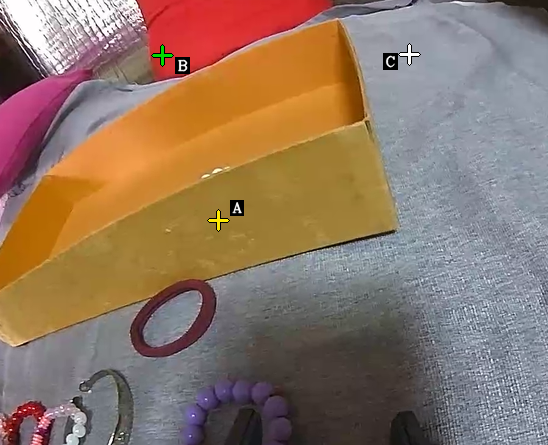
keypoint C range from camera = 0.32 meters.
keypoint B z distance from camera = 0.76 meters.
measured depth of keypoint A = 0.18 meters.
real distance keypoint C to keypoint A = 0.26 meters.
